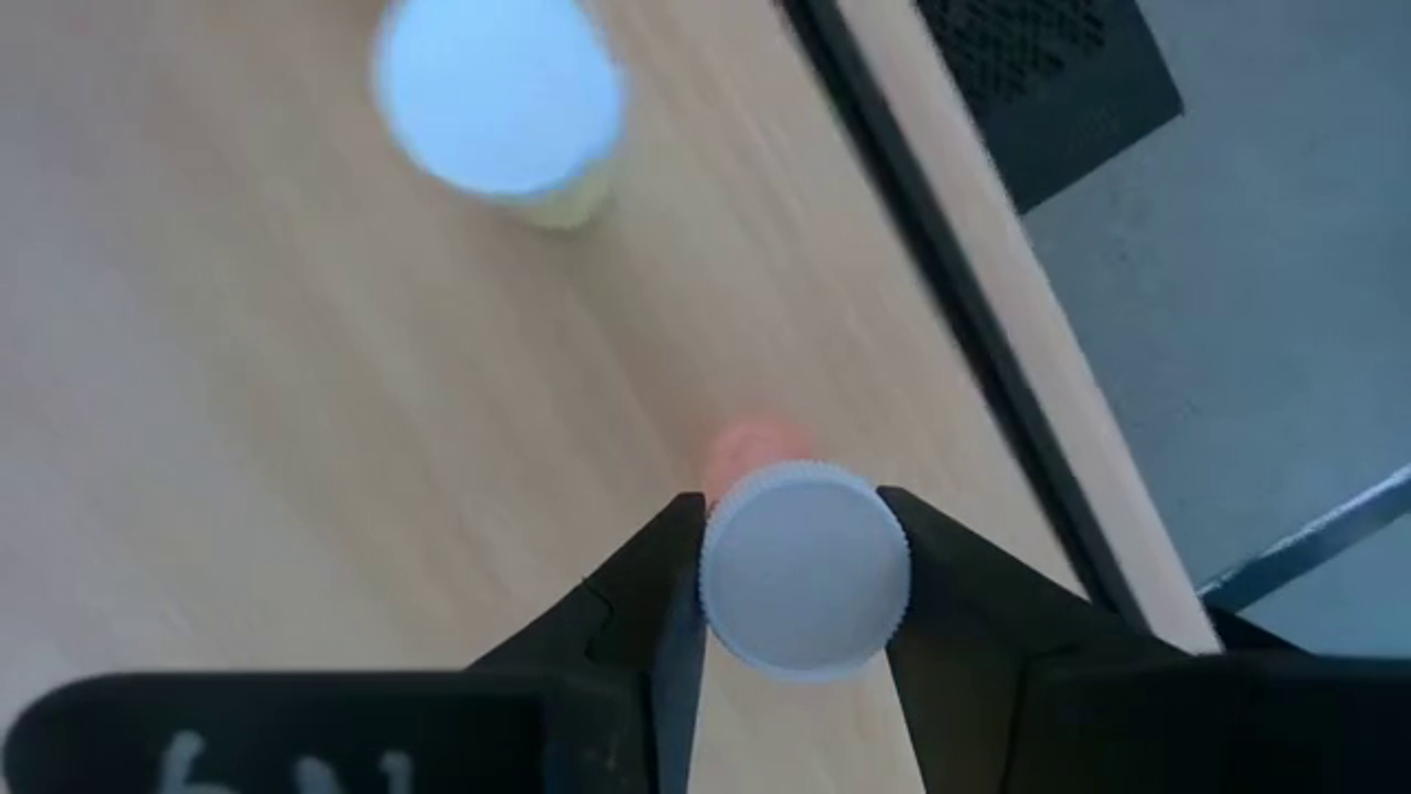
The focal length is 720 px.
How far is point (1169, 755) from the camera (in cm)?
4.5
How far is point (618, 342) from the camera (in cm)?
14.9
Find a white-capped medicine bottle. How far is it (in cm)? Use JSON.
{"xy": [803, 567], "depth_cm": 8.6}
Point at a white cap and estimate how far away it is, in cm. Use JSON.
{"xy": [494, 93], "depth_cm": 8.3}
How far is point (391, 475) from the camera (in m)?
0.15
